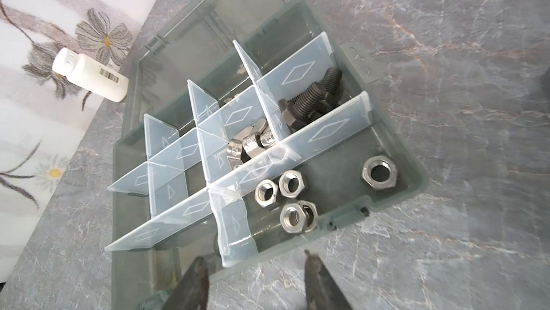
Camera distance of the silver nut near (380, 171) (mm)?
Looks like 196 millimetres.

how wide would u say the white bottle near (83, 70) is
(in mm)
Probably around 48 millimetres.

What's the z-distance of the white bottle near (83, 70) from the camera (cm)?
Around 39.3 centimetres.

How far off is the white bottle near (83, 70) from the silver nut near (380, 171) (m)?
Straight line: 0.446 metres.

